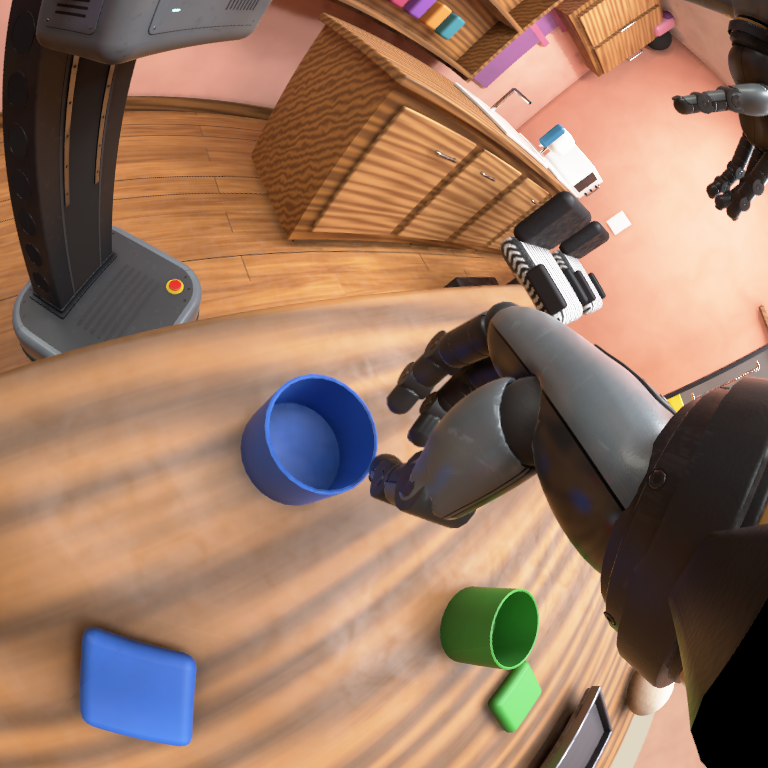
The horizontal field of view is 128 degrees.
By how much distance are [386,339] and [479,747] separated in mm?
458

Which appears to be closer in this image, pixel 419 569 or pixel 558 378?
pixel 558 378

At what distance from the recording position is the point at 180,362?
0.216 metres

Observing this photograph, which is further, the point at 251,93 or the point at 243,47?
the point at 251,93

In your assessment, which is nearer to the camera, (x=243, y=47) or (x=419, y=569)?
(x=419, y=569)

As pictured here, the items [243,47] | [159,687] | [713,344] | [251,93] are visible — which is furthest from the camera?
[713,344]

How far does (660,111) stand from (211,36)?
3670mm

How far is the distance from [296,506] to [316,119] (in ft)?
4.408

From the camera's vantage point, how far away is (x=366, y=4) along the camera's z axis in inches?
39.13

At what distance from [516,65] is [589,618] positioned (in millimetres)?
3400

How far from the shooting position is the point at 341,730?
0.161 meters

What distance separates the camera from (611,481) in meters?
0.051

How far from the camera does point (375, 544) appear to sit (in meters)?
0.250

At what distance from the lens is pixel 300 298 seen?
128.6cm

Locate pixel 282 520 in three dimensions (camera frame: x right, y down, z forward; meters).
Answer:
(-0.070, 0.094, 0.217)

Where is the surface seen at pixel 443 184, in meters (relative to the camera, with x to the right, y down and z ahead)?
(0.275, -0.921, 1.386)

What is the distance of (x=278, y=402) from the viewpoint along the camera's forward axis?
0.243 metres

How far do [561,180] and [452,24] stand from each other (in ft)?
4.112

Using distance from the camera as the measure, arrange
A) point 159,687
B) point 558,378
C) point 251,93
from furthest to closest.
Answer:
point 251,93 → point 159,687 → point 558,378

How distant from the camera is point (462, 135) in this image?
1082 millimetres

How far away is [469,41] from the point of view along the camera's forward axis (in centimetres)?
140.1

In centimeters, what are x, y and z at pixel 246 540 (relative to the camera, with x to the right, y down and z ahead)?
(-9.0, 10.3, 19.7)

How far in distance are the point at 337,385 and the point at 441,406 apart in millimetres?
74
